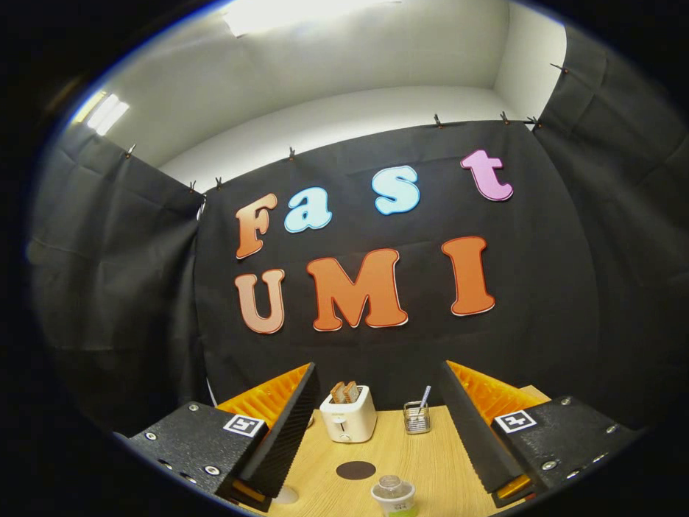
Work out how far the white toaster at pixel <348, 414> is from the camera's viewpoint.
Options: 0.29 metres | 0.12 metres | 0.18 metres | 0.47 metres
Answer:
0.47 metres
What is the Euclidean distance between the spot at <267, 324> and the white toaster at pixel <348, 414>?
Options: 0.28 metres | 0.53 metres
Answer:
0.53 metres
Camera distance of the spot at <387, 230>?
Options: 0.79 metres | 0.26 metres | 0.46 metres | 1.36 metres
Answer:
0.79 metres
Find which of the spot at <483, 124> and the spot at <556, 203> lies farther from the camera.
Options: the spot at <483, 124> | the spot at <556, 203>
Answer:
the spot at <483, 124>
